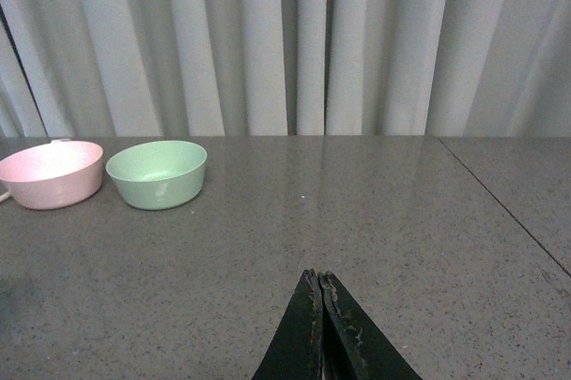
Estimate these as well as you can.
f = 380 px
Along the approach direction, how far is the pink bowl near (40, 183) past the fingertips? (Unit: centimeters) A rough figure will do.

28

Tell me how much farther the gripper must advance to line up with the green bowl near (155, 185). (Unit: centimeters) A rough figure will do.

28

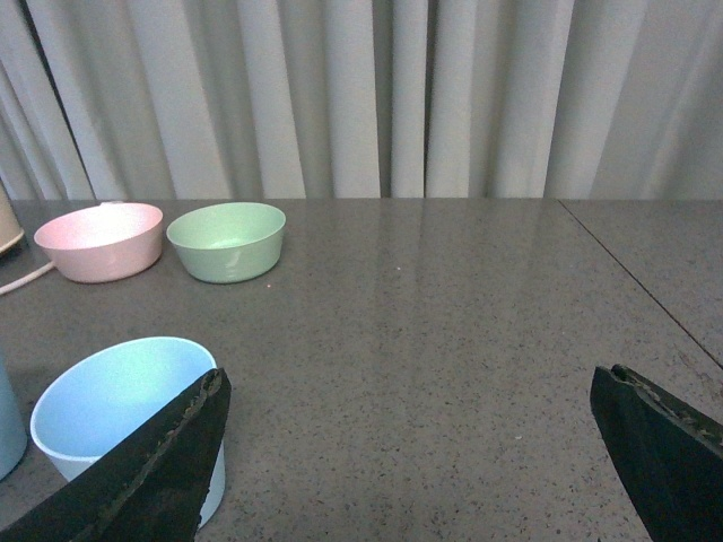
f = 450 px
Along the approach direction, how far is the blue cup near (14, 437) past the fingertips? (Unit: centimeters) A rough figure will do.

10

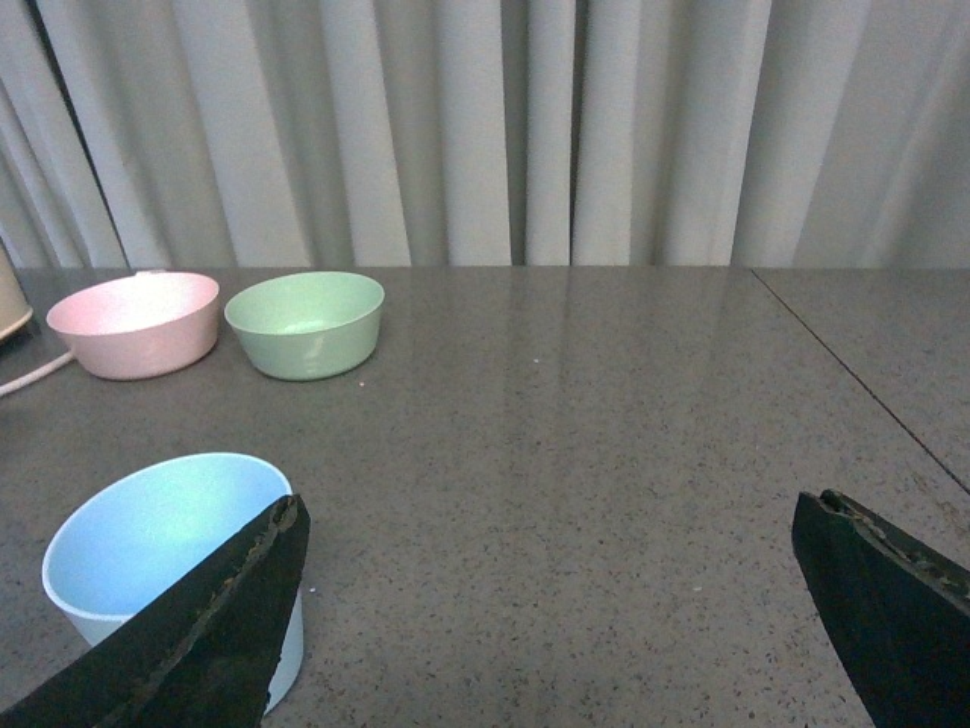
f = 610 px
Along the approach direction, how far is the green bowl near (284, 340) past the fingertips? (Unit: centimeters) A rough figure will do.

29

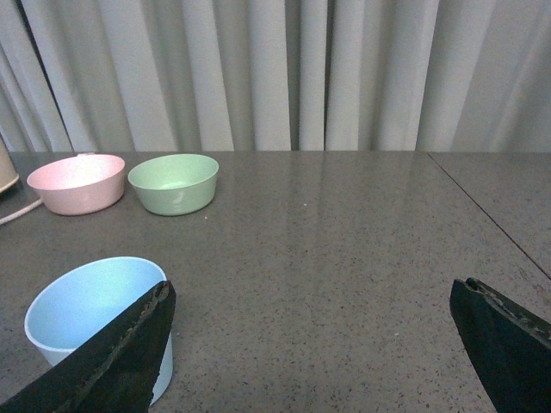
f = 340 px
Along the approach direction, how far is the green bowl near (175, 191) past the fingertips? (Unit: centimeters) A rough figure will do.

29

